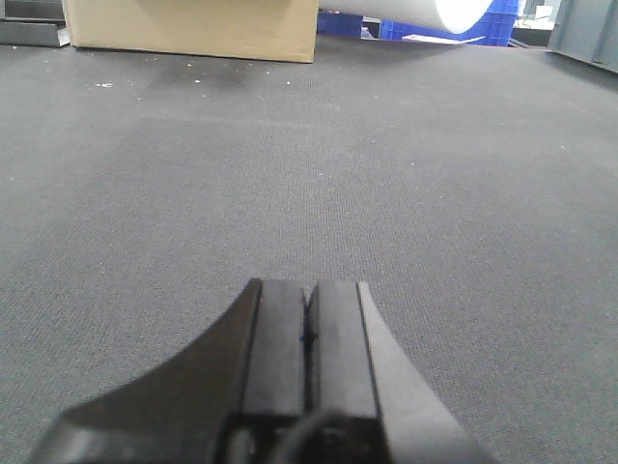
distance camera to the spot at pixel column 340, row 139: 23 inches
sensor-to-spot at pixel column 281, row 115 distance: 26 inches
the spot at pixel column 259, row 88/the spot at pixel column 585, row 65 farther from lens: The spot at pixel column 585, row 65
the spot at pixel column 580, row 136 distance to camera: 26 inches
dist the spot at pixel column 406, row 297 to the spot at pixel column 281, row 115: 16 inches
the spot at pixel column 14, row 409 depth (from camera): 9 inches
measured depth of the spot at pixel column 406, row 297: 13 inches
